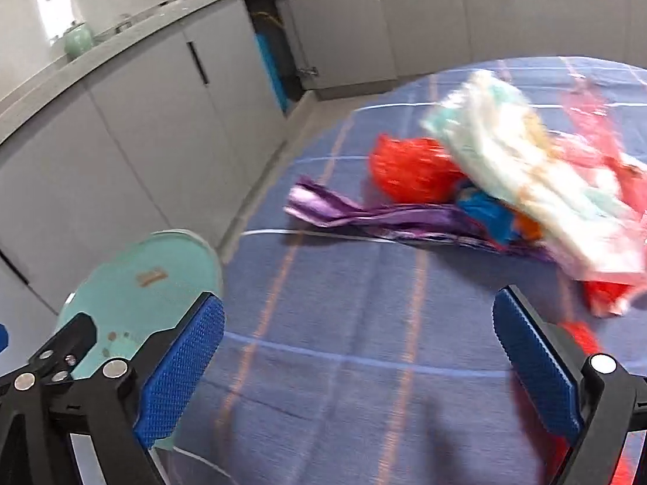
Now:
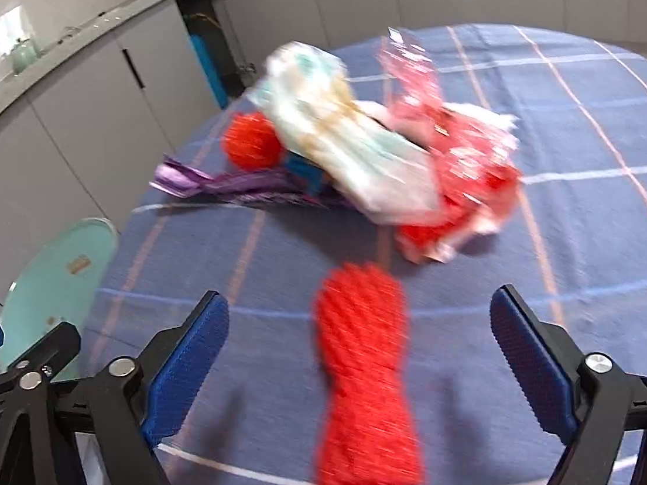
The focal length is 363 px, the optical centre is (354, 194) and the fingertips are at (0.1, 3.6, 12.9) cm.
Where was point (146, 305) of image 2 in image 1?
[292, 359]
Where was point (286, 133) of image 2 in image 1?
[494, 176]
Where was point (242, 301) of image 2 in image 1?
[422, 358]
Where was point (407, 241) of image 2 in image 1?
[599, 296]
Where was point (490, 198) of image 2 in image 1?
out of view
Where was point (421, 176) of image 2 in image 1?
[632, 236]
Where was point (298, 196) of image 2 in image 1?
[478, 241]
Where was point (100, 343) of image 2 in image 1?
[229, 401]
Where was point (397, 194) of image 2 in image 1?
[613, 254]
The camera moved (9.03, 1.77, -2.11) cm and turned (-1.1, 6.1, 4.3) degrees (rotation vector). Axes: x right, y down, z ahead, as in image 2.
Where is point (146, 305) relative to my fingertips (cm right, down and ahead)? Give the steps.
Same point in image 1: (292, 359)
Lens distortion: too large to triangulate
Depth ≈ 20.3 cm
Right of the camera ≈ -13.7 cm
Down from the camera ≈ 7.3 cm
Offset = (right, down, depth) - fingertips = (-13.7, 7.3, 20.3) - (0.1, 3.6, 12.9) = (-13.8, 3.7, 7.4) cm
Is that point where the fingertips would close? no
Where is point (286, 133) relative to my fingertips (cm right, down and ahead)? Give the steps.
Same point in image 1: (494, 176)
Lens distortion: small
Corrected for the turn = (494, 176) rotated by (1.1, -6.1, -4.3) degrees = (449, 161)
Disparity in x = 449 - 286 = 163 px
Pixels from centre = 449 - 354 = 95 px
Depth = (focal length × move right - pixels from centre × move ahead) / disparity = (363 × 9.03 - 95 × (-2.11)) / 163 = (3277.89 - (-200.45)) / 163 = 3478.34 / 163 = 21.3 cm
Right of the camera ≈ -4.1 cm
Down from the camera ≈ -3.7 cm
Offset = (right, down, depth) - fingertips = (-4.1, -3.7, 21.3) - (0.1, 3.6, 12.9) = (-4.2, -7.3, 8.4) cm
Is that point where the fingertips would close? no
